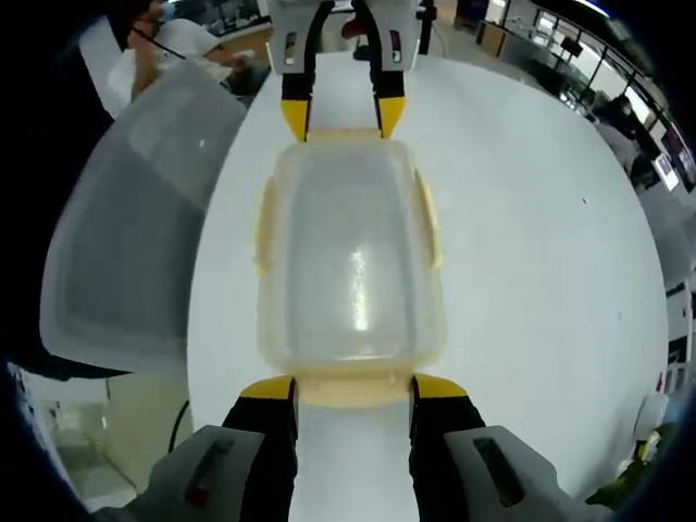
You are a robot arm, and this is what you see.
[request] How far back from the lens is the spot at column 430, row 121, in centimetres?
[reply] 28.2 cm
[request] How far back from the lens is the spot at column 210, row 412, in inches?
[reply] 6.5 in
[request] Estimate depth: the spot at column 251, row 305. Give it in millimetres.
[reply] 201 mm
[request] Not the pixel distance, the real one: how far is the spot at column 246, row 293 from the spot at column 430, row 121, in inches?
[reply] 13.3 in
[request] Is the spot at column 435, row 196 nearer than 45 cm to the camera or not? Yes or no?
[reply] yes
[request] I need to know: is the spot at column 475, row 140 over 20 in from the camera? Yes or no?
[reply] no
